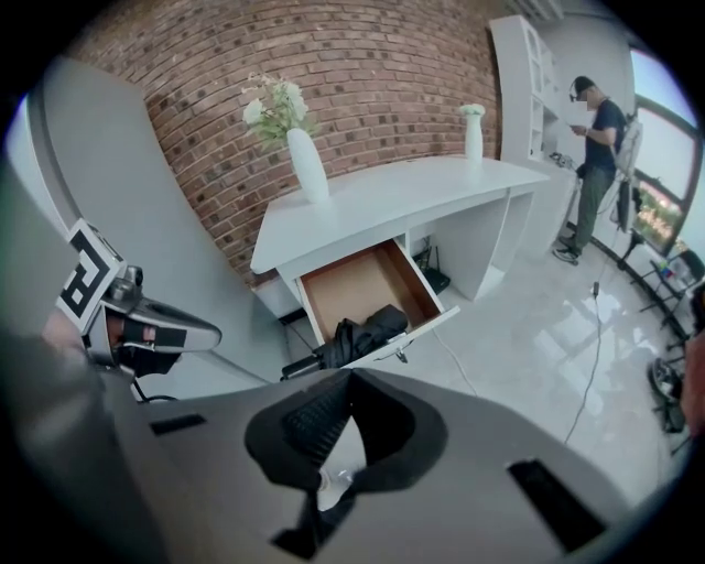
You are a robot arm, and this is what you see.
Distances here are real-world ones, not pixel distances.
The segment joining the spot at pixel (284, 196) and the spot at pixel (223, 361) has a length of 67 cm.
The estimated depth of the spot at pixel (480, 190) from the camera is 33 cm.
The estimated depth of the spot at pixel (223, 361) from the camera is 40 cm.
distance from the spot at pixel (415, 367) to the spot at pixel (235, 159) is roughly 124 cm
